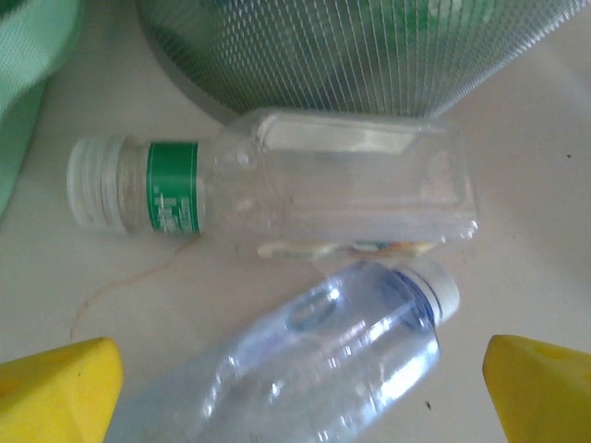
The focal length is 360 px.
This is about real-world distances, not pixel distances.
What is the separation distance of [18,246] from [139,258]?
0.049 meters

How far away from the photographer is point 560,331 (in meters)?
0.216

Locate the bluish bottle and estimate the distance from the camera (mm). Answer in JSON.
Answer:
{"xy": [314, 370], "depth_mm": 171}

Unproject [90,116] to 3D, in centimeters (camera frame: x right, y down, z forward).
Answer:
(-10.2, -5.2, 17.9)

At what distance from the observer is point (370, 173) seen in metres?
0.149

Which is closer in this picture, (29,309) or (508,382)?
(508,382)

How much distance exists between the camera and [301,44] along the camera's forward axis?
0.141 meters

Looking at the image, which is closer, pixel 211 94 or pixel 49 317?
pixel 49 317

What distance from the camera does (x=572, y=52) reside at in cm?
30.8

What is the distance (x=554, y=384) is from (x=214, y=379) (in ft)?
0.423

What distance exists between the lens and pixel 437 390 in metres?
0.184

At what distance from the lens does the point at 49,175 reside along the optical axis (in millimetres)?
165

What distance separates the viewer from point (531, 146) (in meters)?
0.258

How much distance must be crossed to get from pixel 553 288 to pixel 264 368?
187 mm

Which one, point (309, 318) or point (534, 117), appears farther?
point (534, 117)

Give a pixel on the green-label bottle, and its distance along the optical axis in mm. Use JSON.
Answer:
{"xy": [305, 185], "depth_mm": 143}

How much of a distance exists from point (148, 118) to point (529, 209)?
0.242 meters

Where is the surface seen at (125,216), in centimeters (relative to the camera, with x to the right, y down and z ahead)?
(-6.4, -0.2, 13.6)

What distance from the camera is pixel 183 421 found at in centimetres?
15.0
